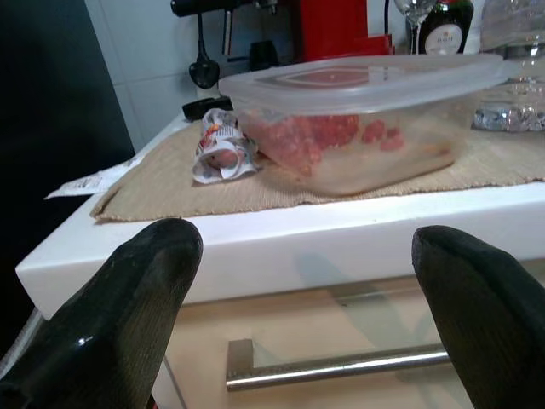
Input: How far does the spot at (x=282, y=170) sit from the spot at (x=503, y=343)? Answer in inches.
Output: 6.9 inches
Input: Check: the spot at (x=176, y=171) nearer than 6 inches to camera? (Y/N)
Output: N
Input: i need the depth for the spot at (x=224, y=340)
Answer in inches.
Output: 8.0 inches
